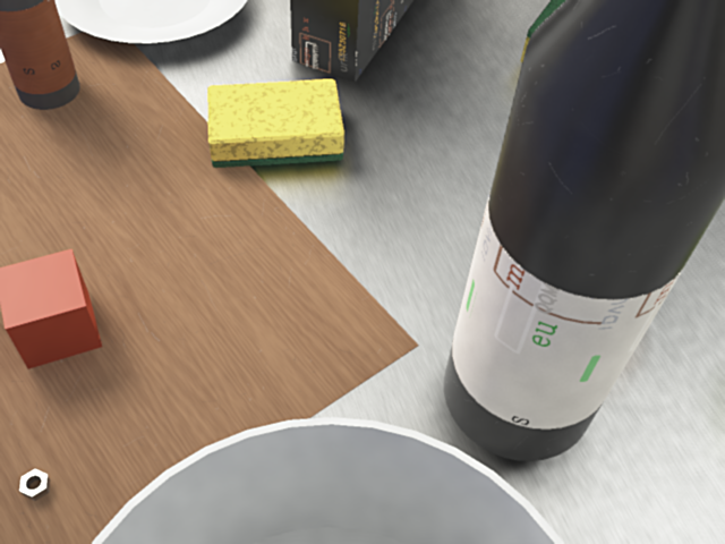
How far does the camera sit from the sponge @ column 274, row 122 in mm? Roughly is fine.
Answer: The sponge @ column 274, row 122 sits about 560 mm away.
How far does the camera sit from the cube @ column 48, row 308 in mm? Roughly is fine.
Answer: The cube @ column 48, row 308 sits about 438 mm away.
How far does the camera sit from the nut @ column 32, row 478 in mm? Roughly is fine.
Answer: The nut @ column 32, row 478 sits about 420 mm away.
